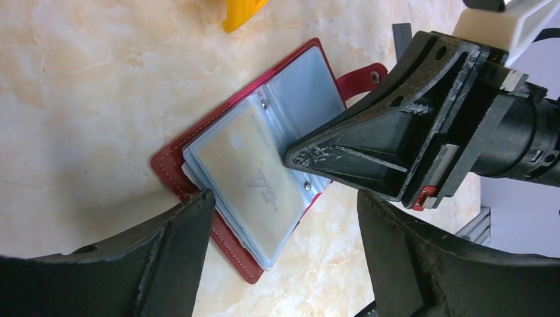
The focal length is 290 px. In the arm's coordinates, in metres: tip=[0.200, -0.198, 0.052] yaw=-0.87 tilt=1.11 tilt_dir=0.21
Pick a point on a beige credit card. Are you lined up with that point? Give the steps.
Beige credit card: pixel (240, 158)
Where the gripper would land, going straight down: (246, 192)
Gap right in the picture ≈ -0.005 m
Gap up in the picture ≈ 0.020 m
Picture right, in the arm's axes = (cos(yaw), sin(yaw)) = (cos(-0.87), sin(-0.87)) = (0.645, -0.764)
Picture up, in the arm's axes = (-sin(yaw), cos(yaw)) = (0.764, 0.645)
Move = gap right · picture right + gap up · picture up = -0.005 · (0.645, -0.764) + 0.020 · (0.764, 0.645) = (0.012, 0.017) m
New position = tip + move = (0.200, -0.198) + (0.012, 0.017) = (0.212, -0.181) m
Length of the move = √(0.012² + 0.017²) = 0.021 m
Lined up (within 0.02 m)? 0.021 ≥ 0.02, so no
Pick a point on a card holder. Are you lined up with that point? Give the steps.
Card holder: pixel (273, 89)
Where the gripper would land, going straight down: (246, 192)
Gap right in the picture ≈ 0.023 m
Gap up in the picture ≈ 0.069 m
Picture right, in the arm's axes = (cos(yaw), sin(yaw)) = (cos(-0.87), sin(-0.87)) = (0.645, -0.764)
Picture up, in the arm's axes = (-sin(yaw), cos(yaw)) = (0.764, 0.645)
Move = gap right · picture right + gap up · picture up = 0.023 · (0.645, -0.764) + 0.069 · (0.764, 0.645) = (0.068, 0.027) m
New position = tip + move = (0.200, -0.198) + (0.068, 0.027) = (0.268, -0.171) m
Length of the move = √(0.068² + 0.027²) = 0.073 m
Lined up (within 0.02 m)? 0.073 ≥ 0.02, so no
